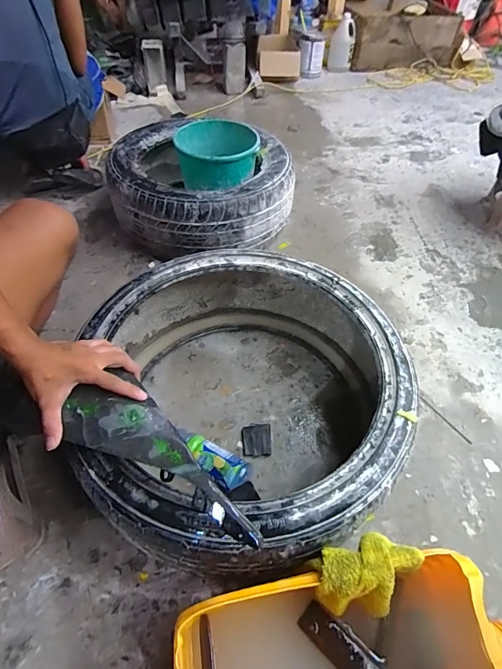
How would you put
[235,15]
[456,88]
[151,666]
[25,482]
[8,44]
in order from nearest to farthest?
[151,666], [25,482], [8,44], [235,15], [456,88]

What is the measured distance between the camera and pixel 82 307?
1.068 m

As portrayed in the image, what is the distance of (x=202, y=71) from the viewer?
2231mm

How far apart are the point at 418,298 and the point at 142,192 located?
866 mm

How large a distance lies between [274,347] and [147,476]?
0.534m

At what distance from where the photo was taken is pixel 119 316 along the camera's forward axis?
730 mm

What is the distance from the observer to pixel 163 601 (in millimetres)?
639

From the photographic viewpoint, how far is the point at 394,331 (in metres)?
0.712

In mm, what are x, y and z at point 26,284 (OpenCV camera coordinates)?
(-360, -81, 598)

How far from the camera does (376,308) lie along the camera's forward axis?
753 millimetres

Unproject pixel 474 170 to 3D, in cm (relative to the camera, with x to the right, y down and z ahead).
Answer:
(98.1, -71.8, 163.4)

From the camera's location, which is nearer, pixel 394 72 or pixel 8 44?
pixel 8 44

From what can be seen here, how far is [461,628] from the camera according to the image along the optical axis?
56.5 cm

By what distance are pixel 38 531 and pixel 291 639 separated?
48.0 centimetres

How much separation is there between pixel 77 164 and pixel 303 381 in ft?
3.642

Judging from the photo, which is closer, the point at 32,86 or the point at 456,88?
the point at 32,86

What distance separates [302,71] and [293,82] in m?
0.110

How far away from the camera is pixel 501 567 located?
0.689 m

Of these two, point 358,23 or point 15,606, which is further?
point 358,23

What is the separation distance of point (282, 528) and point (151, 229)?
0.883 metres

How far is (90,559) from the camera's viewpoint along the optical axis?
0.672 m

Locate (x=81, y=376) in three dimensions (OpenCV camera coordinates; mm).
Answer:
(-227, 57, 500)

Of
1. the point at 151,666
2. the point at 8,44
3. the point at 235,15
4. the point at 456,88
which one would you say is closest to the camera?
the point at 151,666
